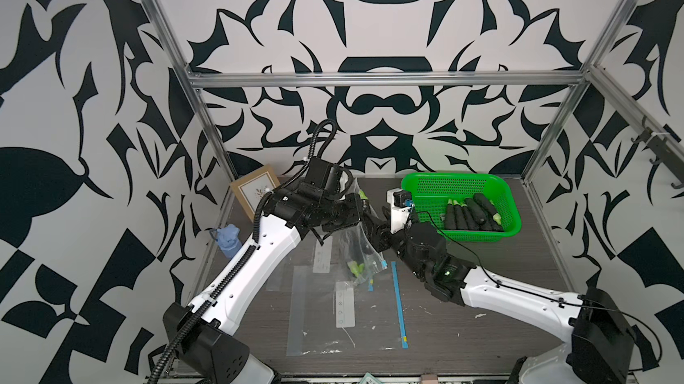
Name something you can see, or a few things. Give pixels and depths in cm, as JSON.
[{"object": "near clear zip-top bag", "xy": [331, 309], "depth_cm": 89.7}]
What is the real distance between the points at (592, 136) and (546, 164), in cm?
24.9
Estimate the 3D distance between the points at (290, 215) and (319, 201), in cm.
7.2
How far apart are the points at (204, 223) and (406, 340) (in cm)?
74.9
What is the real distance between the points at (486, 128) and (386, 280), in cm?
64.7
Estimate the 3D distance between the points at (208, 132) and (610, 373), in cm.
119.9
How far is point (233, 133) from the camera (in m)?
1.12
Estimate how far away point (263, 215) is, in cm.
50.5
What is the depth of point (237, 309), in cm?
43.5
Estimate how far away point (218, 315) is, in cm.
41.7
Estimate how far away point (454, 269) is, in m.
0.60
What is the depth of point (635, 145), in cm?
77.6
